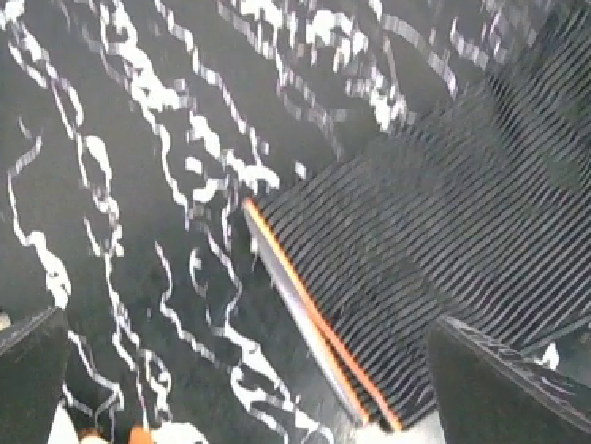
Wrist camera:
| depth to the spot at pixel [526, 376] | 10.5 centimetres |
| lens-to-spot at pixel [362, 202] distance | 39.5 centimetres |
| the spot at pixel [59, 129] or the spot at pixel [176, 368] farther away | the spot at pixel [59, 129] |
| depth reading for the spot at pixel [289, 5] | 45.3 centimetres |
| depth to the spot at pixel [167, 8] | 44.9 centimetres |
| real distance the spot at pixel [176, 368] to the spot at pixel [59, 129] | 18.1 centimetres |
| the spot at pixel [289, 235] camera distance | 38.4 centimetres |
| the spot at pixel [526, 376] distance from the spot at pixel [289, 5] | 39.5 centimetres |
